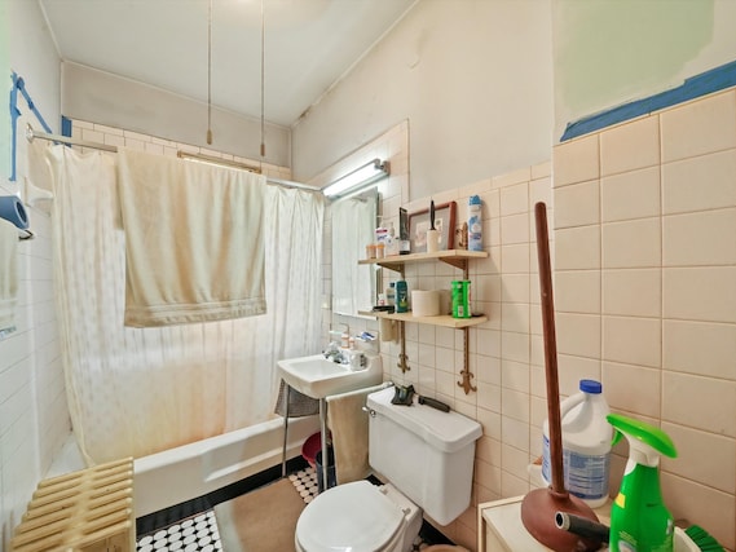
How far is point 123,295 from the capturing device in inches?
66.4

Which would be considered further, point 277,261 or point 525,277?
point 277,261

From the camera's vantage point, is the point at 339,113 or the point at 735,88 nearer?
the point at 735,88

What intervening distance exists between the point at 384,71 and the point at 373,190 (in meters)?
0.66

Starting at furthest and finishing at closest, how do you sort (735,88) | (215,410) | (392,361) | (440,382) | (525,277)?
(215,410) > (392,361) > (440,382) > (525,277) > (735,88)

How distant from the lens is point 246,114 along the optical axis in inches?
98.4

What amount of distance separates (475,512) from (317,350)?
1445 mm

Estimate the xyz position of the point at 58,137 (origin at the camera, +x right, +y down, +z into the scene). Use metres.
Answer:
(-1.38, -0.62, 1.40)

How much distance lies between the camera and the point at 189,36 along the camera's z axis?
1745 millimetres

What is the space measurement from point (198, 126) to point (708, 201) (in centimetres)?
289

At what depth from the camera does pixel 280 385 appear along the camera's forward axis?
206 cm

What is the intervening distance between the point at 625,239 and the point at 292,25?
1903 millimetres

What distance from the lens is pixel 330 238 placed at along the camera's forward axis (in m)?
2.28

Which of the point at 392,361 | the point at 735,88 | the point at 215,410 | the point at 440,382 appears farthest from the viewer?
the point at 215,410

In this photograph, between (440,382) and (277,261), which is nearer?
(440,382)

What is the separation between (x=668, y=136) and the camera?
67 cm

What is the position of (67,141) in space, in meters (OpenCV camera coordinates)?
(-1.36, -0.61, 1.41)

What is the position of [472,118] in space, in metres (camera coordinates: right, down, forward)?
(0.46, -0.68, 1.22)

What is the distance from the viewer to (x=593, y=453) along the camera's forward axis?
2.22 feet

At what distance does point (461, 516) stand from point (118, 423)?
1.86 meters

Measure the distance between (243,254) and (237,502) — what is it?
4.81ft

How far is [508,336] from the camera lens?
3.57 ft

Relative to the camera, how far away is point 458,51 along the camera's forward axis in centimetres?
127
